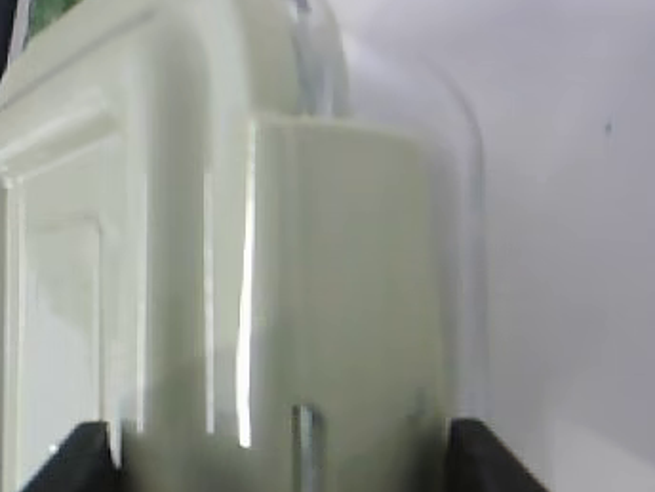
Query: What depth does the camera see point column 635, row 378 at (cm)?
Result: 13.4
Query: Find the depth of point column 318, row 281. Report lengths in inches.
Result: 3.8
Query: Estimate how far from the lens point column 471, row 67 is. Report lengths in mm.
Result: 162
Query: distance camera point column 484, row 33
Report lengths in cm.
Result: 16.0
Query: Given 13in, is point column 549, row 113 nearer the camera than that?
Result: Yes.
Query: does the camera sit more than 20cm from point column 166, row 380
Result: No.
